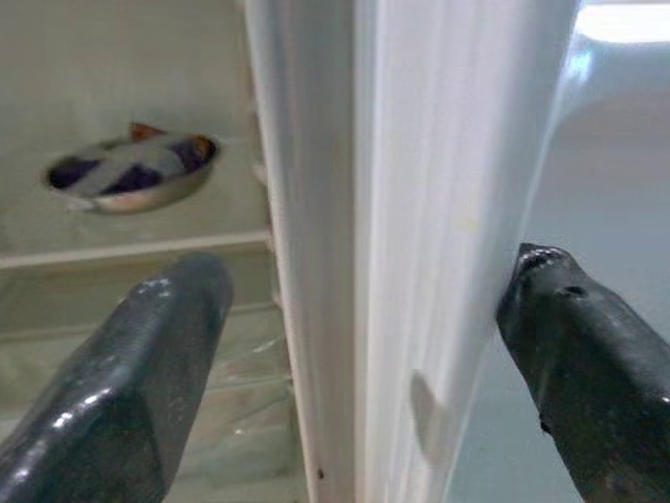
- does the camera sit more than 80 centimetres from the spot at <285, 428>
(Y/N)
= N.
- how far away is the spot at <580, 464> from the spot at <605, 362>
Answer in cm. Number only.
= 1.9
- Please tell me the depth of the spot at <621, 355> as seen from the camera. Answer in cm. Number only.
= 6.2
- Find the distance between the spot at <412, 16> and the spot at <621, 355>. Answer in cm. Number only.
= 6.3
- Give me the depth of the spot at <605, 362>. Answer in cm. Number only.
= 6.4
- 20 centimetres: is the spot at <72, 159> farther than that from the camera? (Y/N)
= Y.
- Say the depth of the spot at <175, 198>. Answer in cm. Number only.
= 40.7
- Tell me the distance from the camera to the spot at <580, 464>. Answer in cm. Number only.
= 6.9
